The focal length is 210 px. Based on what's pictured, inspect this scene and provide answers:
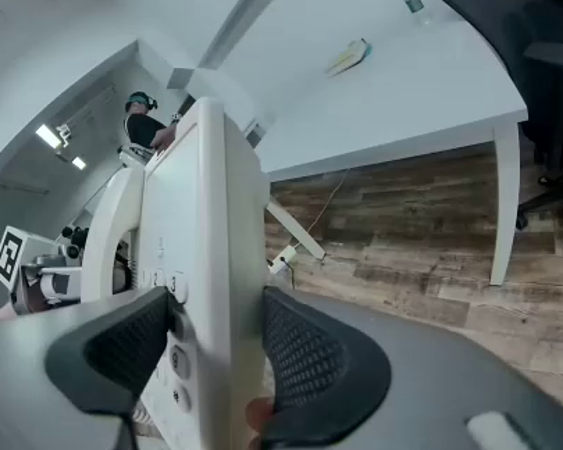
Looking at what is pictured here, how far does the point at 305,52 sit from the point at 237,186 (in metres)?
1.71

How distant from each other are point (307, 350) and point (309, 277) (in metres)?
1.29

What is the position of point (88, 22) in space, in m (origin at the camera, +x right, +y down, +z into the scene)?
(-1.735, -1.959, 0.870)

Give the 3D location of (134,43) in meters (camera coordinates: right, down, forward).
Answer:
(-1.340, -1.786, 1.242)

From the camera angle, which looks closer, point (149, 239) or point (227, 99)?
point (149, 239)

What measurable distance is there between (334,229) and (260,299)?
138.1 cm

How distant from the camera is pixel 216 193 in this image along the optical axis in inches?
3.52

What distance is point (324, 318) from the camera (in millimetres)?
75

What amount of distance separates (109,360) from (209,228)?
0.203 ft

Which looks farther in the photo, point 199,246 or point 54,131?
point 54,131

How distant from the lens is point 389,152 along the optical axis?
46.3cm

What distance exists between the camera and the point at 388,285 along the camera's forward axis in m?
1.01

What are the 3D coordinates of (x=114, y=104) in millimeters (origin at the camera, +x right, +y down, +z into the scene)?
(-3626, -2673, 3215)

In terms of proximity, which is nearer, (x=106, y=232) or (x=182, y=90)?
(x=106, y=232)

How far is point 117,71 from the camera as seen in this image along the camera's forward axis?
215.8 centimetres

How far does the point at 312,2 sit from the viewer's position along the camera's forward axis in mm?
932

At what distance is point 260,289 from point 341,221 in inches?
55.22

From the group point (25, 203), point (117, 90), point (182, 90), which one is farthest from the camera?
point (25, 203)

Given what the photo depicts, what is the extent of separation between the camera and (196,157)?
0.09 m

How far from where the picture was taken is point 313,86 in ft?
3.62

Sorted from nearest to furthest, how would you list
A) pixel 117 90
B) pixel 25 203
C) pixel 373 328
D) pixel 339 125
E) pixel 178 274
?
pixel 373 328 < pixel 178 274 < pixel 339 125 < pixel 117 90 < pixel 25 203

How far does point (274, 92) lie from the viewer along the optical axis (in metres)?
1.71

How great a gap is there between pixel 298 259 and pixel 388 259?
1.888ft
